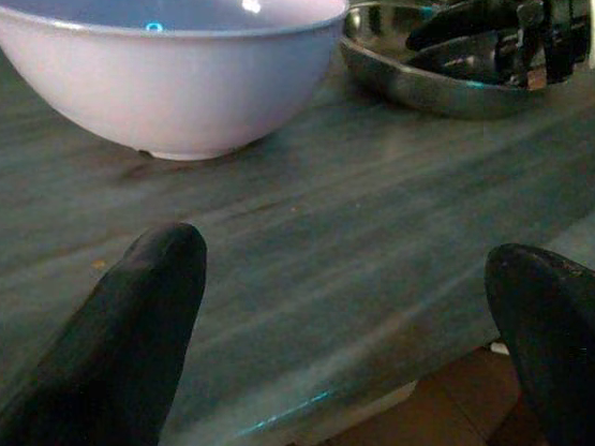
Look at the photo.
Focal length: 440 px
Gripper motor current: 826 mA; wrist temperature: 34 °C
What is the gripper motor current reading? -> The gripper motor current is 826 mA.
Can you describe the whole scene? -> Two dark gripper fingers reach in from the bottom of the view over a streaky countertop. Beyond them are a large pale bowl on the left and a shiny metal dish on the right, with black objects at the dish. A tiled floor shows past the counter's edge at the bottom.
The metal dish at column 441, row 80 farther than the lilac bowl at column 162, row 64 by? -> About 4.0 in
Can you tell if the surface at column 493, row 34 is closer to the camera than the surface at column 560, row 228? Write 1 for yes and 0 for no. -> 0
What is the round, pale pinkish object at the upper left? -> It is a bowl.
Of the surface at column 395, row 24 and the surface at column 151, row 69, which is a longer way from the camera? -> The surface at column 395, row 24
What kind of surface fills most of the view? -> It is a smooth grey-green surface with a streaky, marble-like pattern.
